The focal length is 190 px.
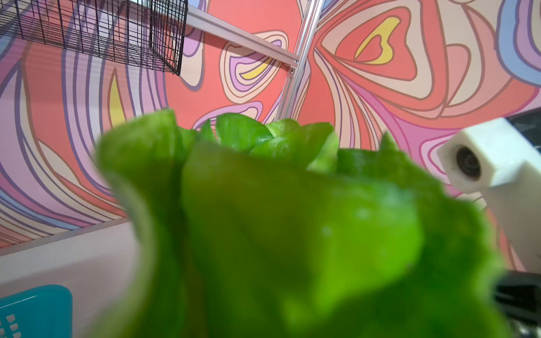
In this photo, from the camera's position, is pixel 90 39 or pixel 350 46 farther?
pixel 350 46

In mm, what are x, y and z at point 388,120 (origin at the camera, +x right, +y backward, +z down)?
(283, -459, -103)

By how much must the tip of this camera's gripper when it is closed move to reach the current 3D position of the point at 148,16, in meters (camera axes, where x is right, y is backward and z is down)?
(-0.232, -0.260, -0.314)

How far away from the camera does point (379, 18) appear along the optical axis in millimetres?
453

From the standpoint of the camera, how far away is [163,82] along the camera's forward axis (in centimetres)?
42.7

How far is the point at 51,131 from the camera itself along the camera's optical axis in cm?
34.5

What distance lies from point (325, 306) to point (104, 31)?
1.616 ft

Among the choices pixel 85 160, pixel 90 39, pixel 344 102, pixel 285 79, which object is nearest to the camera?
pixel 90 39

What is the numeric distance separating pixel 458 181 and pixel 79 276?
0.561 meters

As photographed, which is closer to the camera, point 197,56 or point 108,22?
point 108,22

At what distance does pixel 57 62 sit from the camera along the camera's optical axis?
1.040ft

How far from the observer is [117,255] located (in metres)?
0.399

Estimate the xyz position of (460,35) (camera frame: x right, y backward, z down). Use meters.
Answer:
(0.359, -0.358, -0.232)

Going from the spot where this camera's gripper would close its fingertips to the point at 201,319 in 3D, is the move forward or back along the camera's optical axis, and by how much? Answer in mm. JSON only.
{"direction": "back", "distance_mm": 32}

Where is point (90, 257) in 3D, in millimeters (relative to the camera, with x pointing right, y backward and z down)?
(-369, -381, 173)

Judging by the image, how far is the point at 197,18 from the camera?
0.385 metres

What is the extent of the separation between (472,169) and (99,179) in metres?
0.599

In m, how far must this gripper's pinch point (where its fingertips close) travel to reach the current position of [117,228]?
0.518

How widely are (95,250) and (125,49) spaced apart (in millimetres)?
385

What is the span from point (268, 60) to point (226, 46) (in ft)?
0.465

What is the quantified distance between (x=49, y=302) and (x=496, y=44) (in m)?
0.767

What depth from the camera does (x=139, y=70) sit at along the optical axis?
39.3 centimetres

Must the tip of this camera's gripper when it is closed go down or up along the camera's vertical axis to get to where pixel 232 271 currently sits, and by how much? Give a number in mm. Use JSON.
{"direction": "up", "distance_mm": 21}

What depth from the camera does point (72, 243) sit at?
15.52 inches

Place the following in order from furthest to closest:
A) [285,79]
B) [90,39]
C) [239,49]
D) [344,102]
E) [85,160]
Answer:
[285,79], [344,102], [239,49], [85,160], [90,39]

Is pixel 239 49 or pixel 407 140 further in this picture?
pixel 239 49

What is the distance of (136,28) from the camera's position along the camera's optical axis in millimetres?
355
